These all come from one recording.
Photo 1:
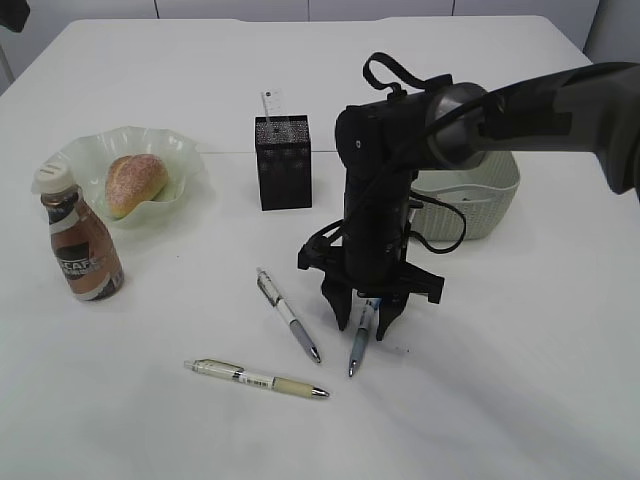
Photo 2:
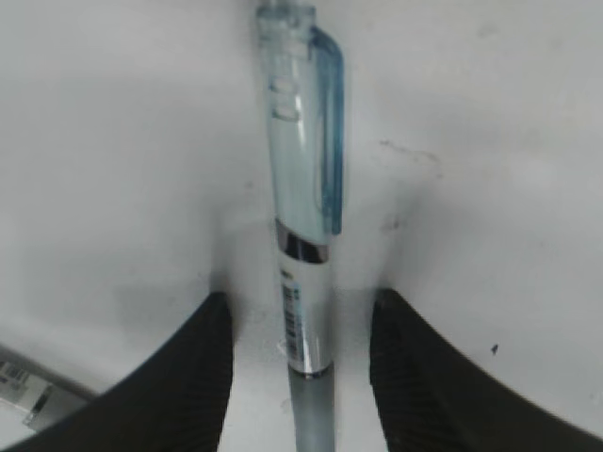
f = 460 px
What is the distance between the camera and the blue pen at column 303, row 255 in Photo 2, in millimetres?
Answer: 101 mm
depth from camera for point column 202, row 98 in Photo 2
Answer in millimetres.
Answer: 95 mm
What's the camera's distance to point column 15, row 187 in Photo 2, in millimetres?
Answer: 103 mm
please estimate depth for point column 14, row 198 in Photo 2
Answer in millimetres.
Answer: 105 mm
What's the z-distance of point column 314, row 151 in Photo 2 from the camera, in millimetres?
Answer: 92 mm
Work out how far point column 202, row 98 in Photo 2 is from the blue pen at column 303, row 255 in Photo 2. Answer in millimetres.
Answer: 39 mm
